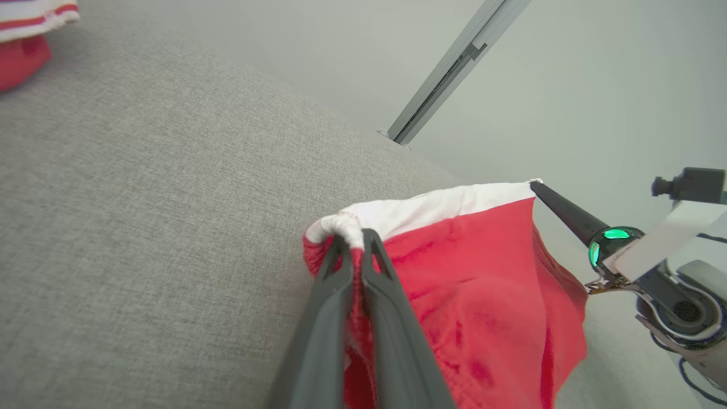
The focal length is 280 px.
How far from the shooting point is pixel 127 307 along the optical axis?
10.2 cm

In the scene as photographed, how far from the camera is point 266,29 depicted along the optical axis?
0.529 meters

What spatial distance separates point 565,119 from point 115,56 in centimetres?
84.3

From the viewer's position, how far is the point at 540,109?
66.0cm

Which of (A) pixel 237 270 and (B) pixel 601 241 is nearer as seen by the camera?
(A) pixel 237 270

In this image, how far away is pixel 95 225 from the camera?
0.111 m

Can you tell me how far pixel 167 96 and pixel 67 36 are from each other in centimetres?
7.4

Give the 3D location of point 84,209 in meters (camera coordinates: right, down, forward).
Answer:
(-0.118, -0.003, 0.113)

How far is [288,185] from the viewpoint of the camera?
0.187 meters

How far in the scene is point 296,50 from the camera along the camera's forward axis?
0.558m

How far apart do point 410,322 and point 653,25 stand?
84.9 centimetres

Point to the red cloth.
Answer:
(483,307)

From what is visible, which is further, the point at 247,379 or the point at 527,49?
the point at 527,49

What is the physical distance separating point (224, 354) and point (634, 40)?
2.856 feet

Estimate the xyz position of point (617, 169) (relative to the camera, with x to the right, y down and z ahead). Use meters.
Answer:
(0.738, -0.137, 0.791)

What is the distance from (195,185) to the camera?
0.487 ft

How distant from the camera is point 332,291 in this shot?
0.075m

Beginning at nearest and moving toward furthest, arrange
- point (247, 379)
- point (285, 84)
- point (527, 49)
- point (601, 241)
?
point (247, 379), point (601, 241), point (285, 84), point (527, 49)
